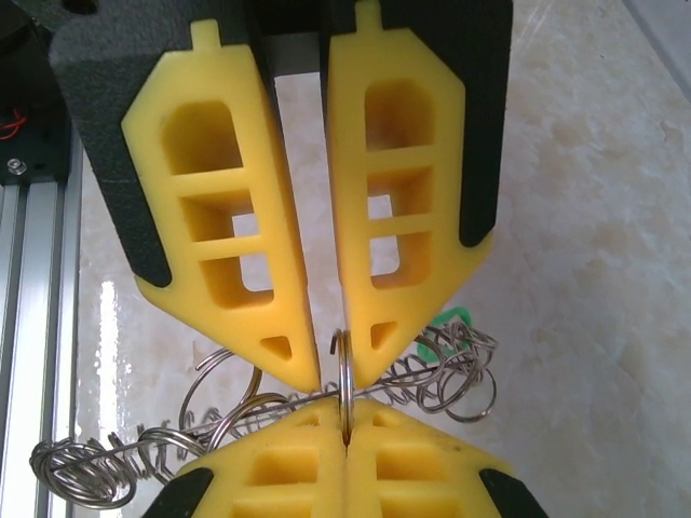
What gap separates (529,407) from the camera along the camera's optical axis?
34.6 cm

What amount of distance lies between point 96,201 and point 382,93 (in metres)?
0.38

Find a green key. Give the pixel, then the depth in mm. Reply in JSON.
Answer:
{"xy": [461, 316], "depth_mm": 366}

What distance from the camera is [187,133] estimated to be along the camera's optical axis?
6.6cm

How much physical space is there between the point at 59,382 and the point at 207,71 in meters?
0.33

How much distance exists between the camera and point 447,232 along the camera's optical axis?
0.07 metres

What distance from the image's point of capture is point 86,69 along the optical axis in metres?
0.06

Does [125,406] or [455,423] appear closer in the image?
[125,406]

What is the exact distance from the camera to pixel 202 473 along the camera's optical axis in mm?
63

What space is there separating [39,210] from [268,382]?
24.4 centimetres

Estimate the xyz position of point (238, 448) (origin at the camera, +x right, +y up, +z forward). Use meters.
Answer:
(-0.018, -0.031, 0.070)

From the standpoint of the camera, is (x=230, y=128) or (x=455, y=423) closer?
(x=230, y=128)

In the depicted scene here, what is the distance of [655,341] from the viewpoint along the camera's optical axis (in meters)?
0.39

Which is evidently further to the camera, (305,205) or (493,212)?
(305,205)

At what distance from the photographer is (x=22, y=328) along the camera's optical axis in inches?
12.47

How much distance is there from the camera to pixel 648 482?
33.5cm

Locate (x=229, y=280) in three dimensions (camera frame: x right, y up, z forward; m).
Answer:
(-0.022, -0.003, 0.080)

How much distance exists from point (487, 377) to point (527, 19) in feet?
1.58
